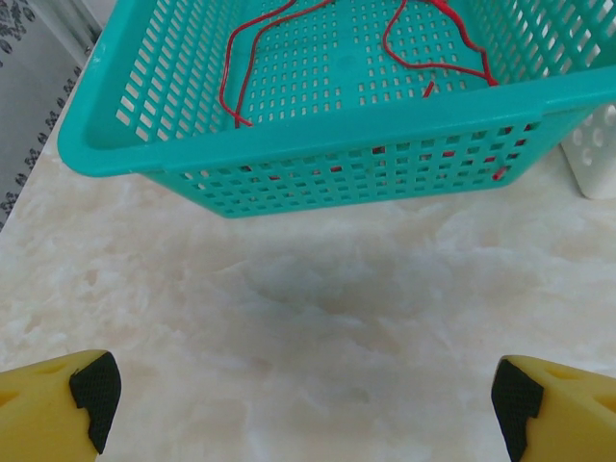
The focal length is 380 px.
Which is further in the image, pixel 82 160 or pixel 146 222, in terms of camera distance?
pixel 146 222

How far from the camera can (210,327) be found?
227 mm

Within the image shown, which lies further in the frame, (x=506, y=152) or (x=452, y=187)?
(x=452, y=187)

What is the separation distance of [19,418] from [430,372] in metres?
0.170

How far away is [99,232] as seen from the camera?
287 mm

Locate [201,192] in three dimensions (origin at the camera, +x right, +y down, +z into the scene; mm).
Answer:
(-55, -23, 208)

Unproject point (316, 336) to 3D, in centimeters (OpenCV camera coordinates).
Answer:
(0.8, 5.6, 20.9)

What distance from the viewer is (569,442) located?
6.9 centimetres

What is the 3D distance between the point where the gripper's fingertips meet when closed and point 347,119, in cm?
8.9

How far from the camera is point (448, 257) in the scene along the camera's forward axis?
213 mm

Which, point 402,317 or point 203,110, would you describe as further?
point 203,110

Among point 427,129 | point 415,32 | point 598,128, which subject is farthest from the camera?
point 415,32

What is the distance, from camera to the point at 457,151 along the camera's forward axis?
0.172 metres

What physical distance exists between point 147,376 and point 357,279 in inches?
5.33

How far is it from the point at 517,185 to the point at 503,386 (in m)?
0.170

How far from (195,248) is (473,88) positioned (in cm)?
22.3

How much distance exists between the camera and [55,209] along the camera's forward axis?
31.3 centimetres

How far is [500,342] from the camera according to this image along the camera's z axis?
0.186 metres

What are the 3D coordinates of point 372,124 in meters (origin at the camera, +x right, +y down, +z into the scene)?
(0.025, -0.039, 0.135)

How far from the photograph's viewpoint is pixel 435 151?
0.559 feet

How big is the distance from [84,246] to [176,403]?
148 millimetres

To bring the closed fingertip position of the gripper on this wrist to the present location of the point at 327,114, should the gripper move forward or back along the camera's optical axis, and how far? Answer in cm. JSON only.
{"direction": "forward", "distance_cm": 4.6}

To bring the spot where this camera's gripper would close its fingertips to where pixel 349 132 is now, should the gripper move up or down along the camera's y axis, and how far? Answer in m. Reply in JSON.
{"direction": "up", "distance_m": 0.071}

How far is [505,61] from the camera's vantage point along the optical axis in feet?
0.787

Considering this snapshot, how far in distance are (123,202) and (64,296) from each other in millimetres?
81

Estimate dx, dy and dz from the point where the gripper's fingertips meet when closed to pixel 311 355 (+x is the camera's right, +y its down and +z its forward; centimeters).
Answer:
(0.4, 3.1, 11.1)

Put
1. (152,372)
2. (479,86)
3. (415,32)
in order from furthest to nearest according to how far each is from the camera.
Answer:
(415,32) → (479,86) → (152,372)
